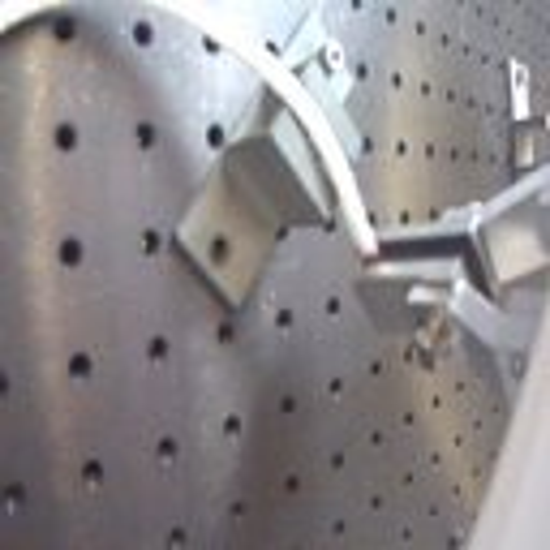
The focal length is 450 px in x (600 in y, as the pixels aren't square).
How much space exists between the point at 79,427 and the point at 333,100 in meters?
0.107

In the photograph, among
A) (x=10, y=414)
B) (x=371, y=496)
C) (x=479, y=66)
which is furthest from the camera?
(x=479, y=66)

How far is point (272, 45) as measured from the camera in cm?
16.0

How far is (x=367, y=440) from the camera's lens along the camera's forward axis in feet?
0.639

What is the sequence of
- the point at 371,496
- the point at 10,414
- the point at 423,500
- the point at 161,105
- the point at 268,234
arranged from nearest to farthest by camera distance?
the point at 10,414
the point at 161,105
the point at 268,234
the point at 371,496
the point at 423,500

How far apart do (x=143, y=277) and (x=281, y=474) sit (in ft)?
0.255

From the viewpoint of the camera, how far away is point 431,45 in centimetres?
22.1

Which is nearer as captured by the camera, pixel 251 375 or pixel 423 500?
pixel 251 375

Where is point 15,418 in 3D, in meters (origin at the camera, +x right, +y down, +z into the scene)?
(-0.073, 0.029, 0.108)

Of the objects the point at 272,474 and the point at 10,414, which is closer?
the point at 10,414

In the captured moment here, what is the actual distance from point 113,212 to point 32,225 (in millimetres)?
24

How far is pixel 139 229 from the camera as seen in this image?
130 mm

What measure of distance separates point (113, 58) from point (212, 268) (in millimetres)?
58

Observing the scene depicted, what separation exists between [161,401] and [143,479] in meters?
0.020

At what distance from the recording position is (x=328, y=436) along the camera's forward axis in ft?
0.591

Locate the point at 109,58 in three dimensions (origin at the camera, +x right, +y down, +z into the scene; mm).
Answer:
(-50, -49, 122)

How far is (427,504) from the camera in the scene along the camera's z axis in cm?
22.9

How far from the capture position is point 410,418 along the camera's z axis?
218 millimetres

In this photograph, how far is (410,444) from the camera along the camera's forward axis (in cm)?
21.6

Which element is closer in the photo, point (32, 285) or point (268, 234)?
point (32, 285)

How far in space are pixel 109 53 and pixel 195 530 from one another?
0.119m

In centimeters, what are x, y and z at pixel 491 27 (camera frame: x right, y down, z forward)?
(14.5, -12.8, 26.7)

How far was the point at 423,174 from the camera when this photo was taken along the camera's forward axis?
21.5 centimetres
